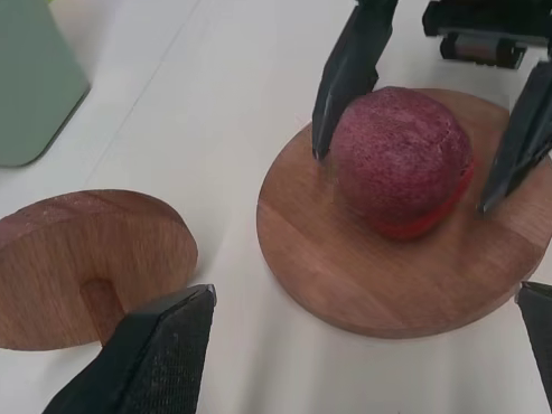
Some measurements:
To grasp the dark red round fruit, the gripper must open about 0.056 meters.
